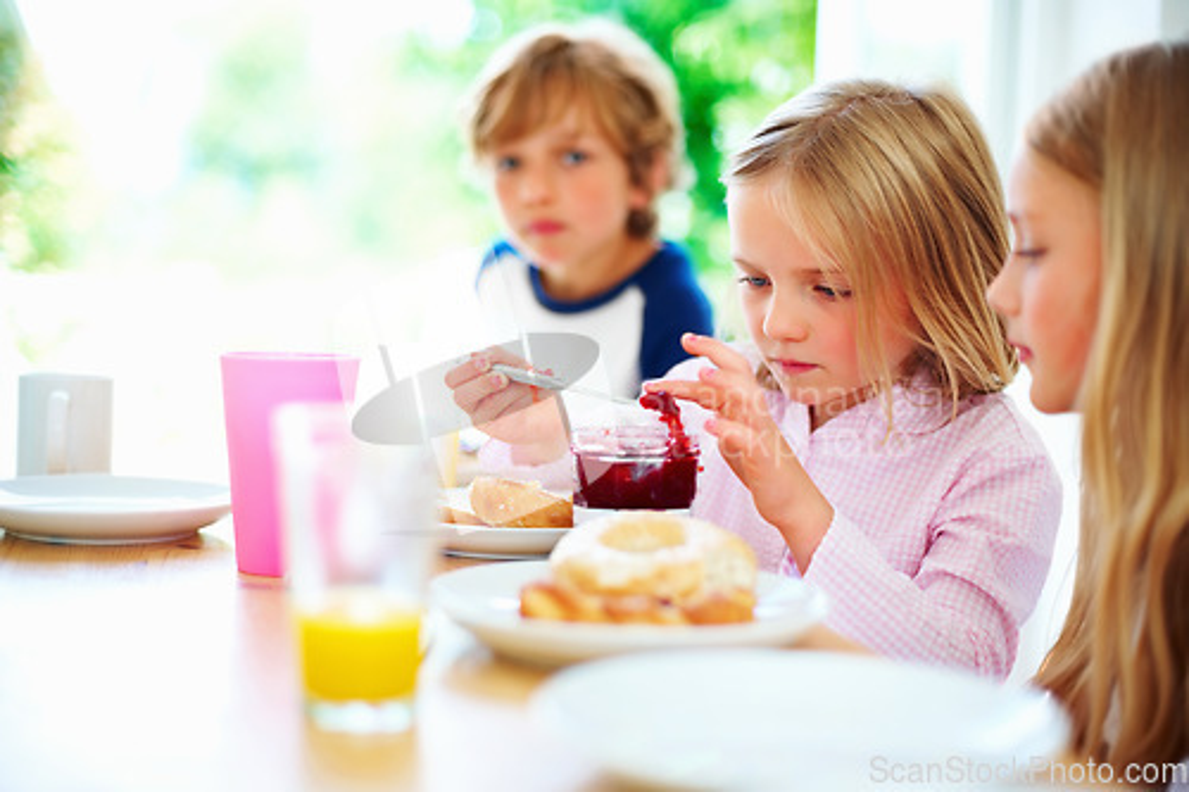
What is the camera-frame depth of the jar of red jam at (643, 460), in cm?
126.1
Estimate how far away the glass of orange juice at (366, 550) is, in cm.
65.0
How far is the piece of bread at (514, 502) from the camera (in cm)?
123.5
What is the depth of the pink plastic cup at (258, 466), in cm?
111.4
